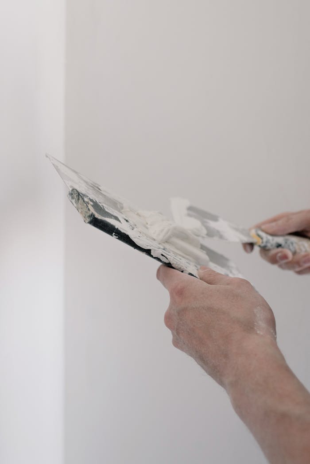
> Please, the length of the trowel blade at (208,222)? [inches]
around 4.3 inches
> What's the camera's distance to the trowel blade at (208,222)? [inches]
around 30.2 inches
